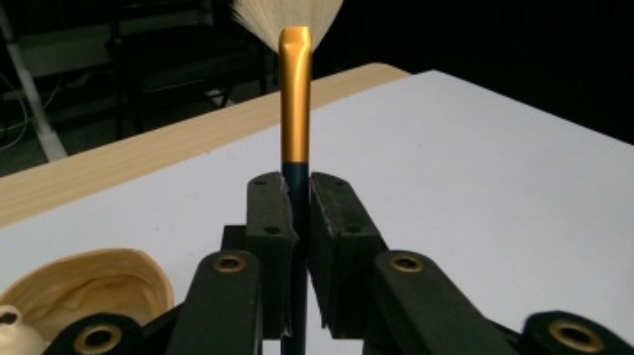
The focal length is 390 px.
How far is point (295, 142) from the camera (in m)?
0.098
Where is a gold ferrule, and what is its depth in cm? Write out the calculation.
Position in the image: (293, 50)
Endpoints: (295, 27), (295, 162)
Size in pixels = 162 − 27 = 135 px
Physical size ≈ 3.3 cm
Depth = focal length × physical size / size in pixels = 390 × 3.3 / 135 = 9.5 cm
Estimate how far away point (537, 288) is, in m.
0.274
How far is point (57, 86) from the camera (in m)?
1.521
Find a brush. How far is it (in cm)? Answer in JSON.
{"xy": [290, 18], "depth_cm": 9.7}
